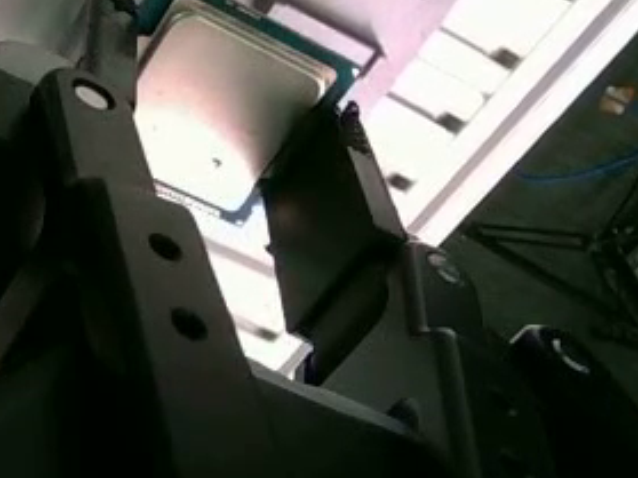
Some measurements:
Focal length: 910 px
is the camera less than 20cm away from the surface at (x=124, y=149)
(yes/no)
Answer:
yes
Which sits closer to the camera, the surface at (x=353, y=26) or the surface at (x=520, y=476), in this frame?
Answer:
It's the surface at (x=520, y=476).
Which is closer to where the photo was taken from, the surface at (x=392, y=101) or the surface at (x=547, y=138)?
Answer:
The surface at (x=392, y=101), I think.
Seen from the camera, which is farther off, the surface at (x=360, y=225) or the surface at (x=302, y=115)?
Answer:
The surface at (x=302, y=115), I'd say.
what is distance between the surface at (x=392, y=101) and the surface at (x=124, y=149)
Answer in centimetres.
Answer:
I get 34.0cm.
